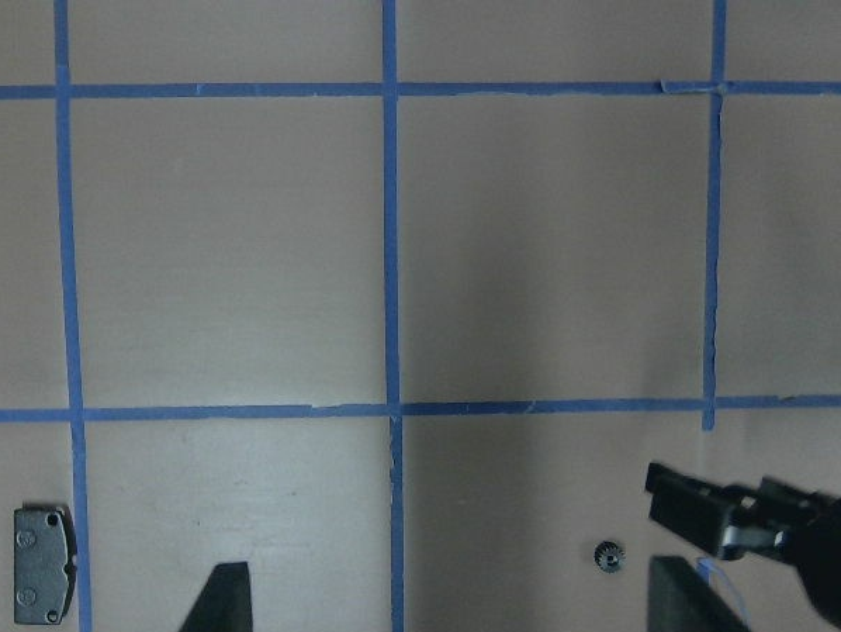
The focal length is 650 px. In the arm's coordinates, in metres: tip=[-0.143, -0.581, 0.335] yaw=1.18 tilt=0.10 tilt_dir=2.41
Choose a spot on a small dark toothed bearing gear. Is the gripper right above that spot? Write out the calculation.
Small dark toothed bearing gear: pixel (608, 555)
Spot straight below the gripper: (400, 408)
Offset right in the picture ≈ 0.159 m
Offset up in the picture ≈ -0.119 m
Picture right, in the arm's axes = (cos(yaw), sin(yaw)) = (cos(1.18), sin(1.18)) = (0.381, 0.925)
Picture up, in the arm's axes = (-sin(yaw), cos(yaw)) = (-0.925, 0.381)
Move = offset right × picture right + offset up × picture up = 0.159 × (0.381, 0.925) + (-0.119) × (-0.925, 0.381) = (0.171, 0.102) m
Target = tip + move = (-0.143, -0.581) + (0.171, 0.102) = (0.028, -0.479) m
Length of the move = √(0.171² + 0.102²) = 0.199 m
Lined up (within 0.02 m)? 0.199 ≥ 0.02, so no
